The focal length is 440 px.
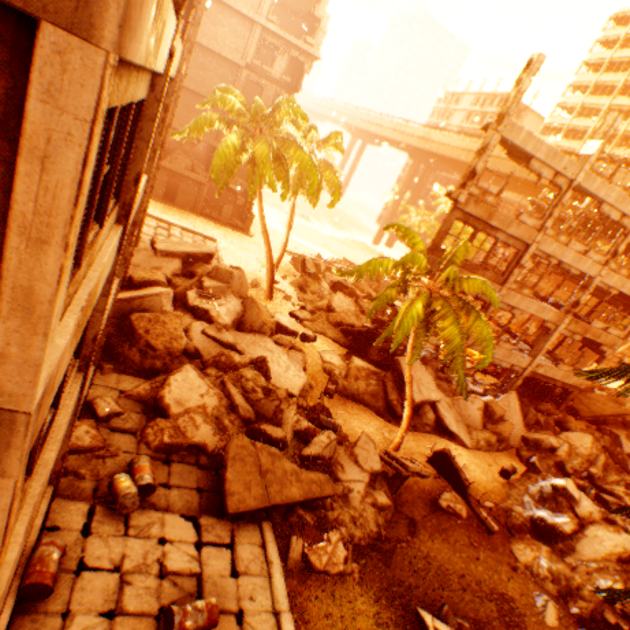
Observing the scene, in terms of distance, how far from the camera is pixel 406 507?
51.6 ft

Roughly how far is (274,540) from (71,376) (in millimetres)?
6616

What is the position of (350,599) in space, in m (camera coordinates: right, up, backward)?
(0.90, -7.21, -10.47)

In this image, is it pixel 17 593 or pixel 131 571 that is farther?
pixel 131 571

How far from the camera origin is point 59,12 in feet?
7.12

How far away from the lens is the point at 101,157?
4.11 m

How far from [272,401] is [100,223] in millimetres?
10041

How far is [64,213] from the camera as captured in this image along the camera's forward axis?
253cm

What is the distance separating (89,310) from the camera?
5309mm

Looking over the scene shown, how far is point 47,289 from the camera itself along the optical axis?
2680 mm

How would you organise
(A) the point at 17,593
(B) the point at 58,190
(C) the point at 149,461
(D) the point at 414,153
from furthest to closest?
1. (D) the point at 414,153
2. (C) the point at 149,461
3. (A) the point at 17,593
4. (B) the point at 58,190

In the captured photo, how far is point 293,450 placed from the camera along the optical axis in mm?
13936

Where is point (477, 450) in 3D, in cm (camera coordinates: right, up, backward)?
(806, -679, -2136)

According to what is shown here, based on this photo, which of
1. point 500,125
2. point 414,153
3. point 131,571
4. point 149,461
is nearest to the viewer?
point 131,571

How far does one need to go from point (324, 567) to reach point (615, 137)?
6900 centimetres

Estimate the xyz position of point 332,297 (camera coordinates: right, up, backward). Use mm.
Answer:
(1126, 1019, -28519)

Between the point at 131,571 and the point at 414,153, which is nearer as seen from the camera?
the point at 131,571

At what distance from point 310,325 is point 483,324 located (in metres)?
11.3

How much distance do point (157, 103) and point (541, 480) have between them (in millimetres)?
21130

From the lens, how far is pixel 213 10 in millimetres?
34297

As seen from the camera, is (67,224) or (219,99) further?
(219,99)

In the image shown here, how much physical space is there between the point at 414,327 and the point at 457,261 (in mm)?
3082

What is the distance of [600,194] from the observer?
2181 cm
